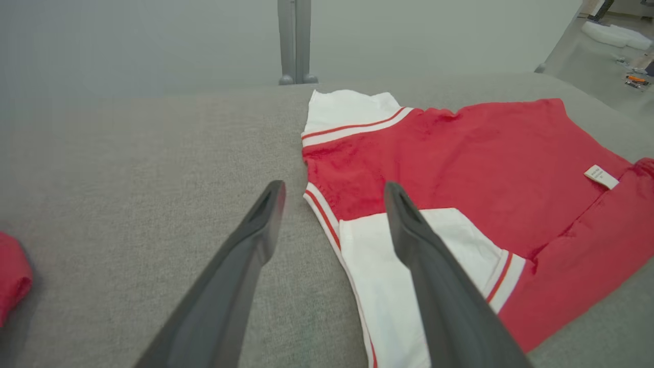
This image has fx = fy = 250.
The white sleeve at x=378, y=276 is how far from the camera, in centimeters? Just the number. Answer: 18
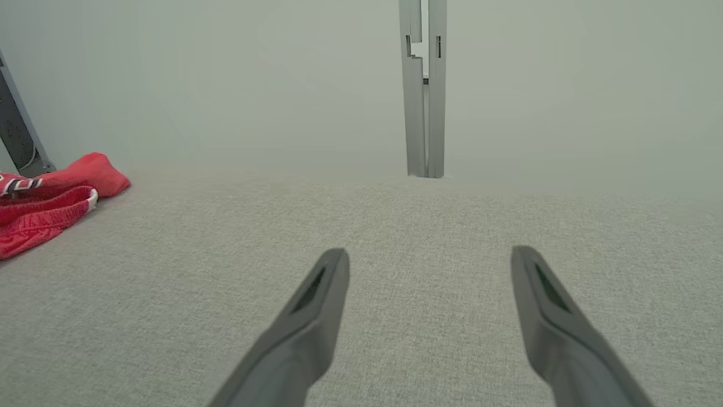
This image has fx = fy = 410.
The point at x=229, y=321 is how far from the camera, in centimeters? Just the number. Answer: 29
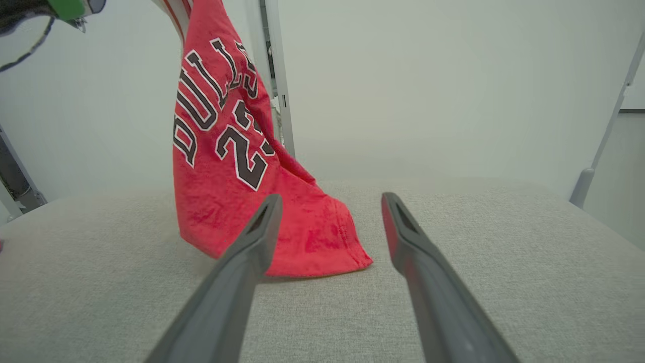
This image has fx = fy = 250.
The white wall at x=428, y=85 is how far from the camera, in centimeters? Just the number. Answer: 69
